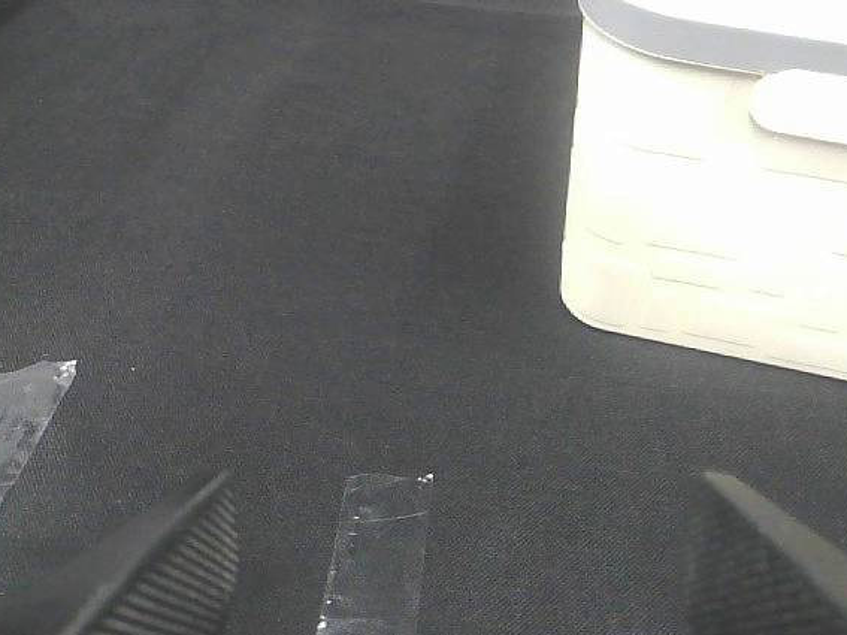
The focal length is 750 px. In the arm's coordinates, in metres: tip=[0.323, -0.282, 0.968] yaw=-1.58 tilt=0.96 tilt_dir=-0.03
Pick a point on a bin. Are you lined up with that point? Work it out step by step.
Bin: pixel (746, 224)
Going straight down, the gripper lands: below the image
Offset right in the image ≈ 0.146 m
Offset up in the image ≈ 0.200 m
Image right, in the arm's axes = (cos(yaw), sin(yaw)) = (cos(-1.58), sin(-1.58)) = (-0.009, -1.000)
Image up, in the arm's axes = (-sin(yaw), cos(yaw)) = (1.000, -0.009)
Move = offset right × image right + offset up × image up = 0.146 × (-0.009, -1.000) + 0.200 × (1.000, -0.009) = (0.199, -0.148) m
Target = tip + move = (0.323, -0.282) + (0.199, -0.148) = (0.522, -0.430) m
Length of the move = √(0.199² + (-0.148)²) = 0.248 m
Lined up (within 0.02 m)? 0.248 ≥ 0.02, so no
